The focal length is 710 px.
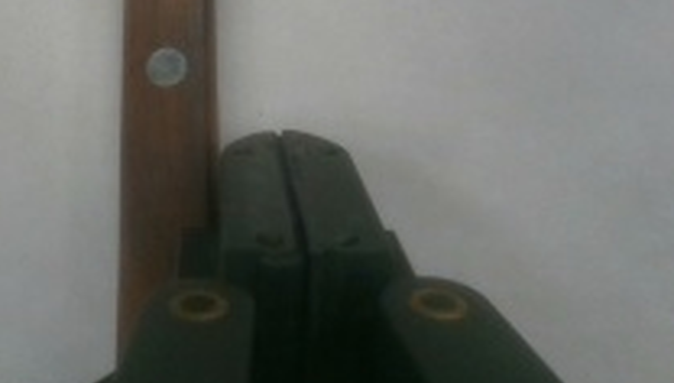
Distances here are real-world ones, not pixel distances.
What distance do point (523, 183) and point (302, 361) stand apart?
0.185ft

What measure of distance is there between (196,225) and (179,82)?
0.062 ft

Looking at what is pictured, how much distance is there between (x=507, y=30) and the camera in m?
0.119

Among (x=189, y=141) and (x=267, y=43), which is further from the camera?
(x=267, y=43)

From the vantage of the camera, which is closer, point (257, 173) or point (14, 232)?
point (257, 173)

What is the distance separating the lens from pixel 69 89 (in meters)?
0.110

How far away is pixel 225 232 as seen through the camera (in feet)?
0.251

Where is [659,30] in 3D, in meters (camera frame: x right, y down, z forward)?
(0.051, -0.026, 0.123)

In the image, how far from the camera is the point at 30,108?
0.356 feet

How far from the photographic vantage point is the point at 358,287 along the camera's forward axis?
0.248 ft

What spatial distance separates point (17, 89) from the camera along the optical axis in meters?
0.108

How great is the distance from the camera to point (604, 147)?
121 mm

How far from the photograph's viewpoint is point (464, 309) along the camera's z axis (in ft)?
0.238

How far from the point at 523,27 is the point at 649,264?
1.66 inches

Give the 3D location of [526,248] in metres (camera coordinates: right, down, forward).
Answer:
(0.029, 0.009, 0.118)

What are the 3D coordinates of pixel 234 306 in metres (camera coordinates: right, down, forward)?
(-0.010, 0.011, 0.069)

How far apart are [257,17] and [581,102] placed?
5.4 cm

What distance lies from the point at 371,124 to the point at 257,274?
4.8cm

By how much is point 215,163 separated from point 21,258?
0.042 meters

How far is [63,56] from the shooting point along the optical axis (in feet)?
0.359

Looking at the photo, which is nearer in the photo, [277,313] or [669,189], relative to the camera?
[277,313]
